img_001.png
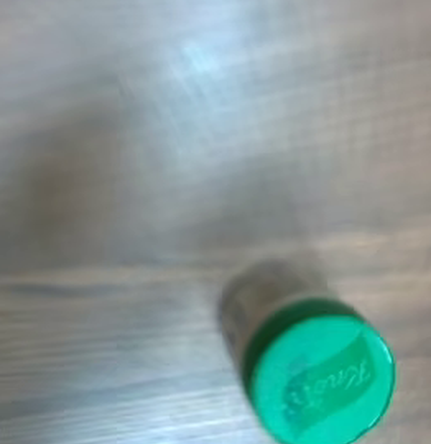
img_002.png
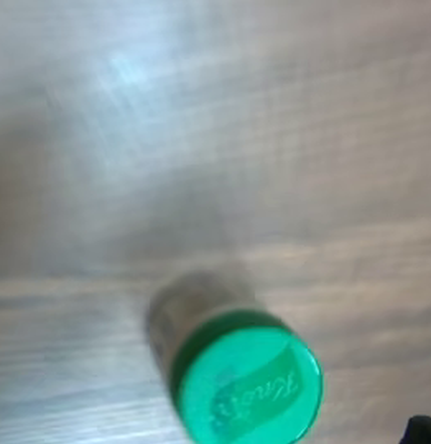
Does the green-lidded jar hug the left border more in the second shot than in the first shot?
Yes.

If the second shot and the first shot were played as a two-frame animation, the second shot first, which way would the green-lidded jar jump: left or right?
Right.

